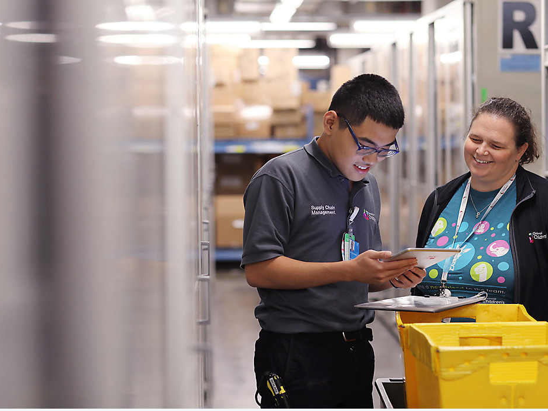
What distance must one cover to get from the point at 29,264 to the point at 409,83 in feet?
16.9

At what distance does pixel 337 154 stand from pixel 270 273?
419 millimetres

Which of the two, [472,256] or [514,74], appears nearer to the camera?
[472,256]

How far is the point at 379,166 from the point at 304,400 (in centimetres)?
545

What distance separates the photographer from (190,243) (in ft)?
5.17

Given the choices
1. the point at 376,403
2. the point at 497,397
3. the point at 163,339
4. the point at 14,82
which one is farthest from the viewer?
the point at 376,403

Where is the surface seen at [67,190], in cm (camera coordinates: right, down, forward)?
(-23, -2, 70)

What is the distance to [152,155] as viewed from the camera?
0.93 meters

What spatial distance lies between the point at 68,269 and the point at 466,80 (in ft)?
11.6

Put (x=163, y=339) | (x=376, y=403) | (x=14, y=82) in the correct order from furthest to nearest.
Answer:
(x=376, y=403) > (x=163, y=339) > (x=14, y=82)

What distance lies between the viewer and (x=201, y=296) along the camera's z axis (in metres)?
2.34

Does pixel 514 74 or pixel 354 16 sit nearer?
pixel 514 74

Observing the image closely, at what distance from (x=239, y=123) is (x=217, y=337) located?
3843 mm

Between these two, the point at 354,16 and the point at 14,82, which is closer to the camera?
the point at 14,82

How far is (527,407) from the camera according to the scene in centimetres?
116

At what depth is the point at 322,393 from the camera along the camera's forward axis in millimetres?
1867

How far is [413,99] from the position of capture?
214 inches

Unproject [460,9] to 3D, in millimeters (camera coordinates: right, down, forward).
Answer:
(1181, -1243, 3901)

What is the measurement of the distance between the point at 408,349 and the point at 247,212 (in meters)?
0.68

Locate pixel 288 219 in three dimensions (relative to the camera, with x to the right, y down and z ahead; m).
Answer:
(0.04, 0.04, 1.83)

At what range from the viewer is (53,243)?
71 centimetres

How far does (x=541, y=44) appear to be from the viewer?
3471 millimetres

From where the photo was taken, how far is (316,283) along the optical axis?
5.77 feet
